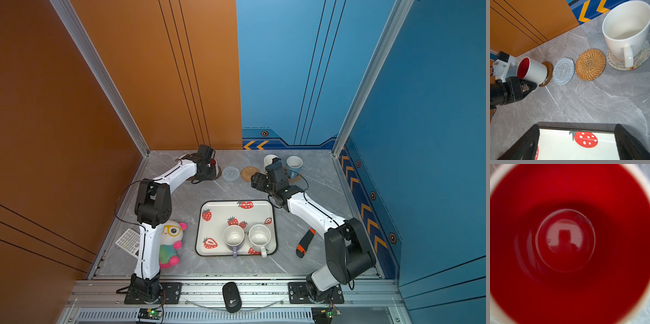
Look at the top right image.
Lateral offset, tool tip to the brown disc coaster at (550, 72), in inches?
left 4.4 inches
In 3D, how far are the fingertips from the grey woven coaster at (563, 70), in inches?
10.6 inches
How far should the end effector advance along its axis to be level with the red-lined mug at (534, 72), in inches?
9.2 inches
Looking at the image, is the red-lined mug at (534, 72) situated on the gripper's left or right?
left
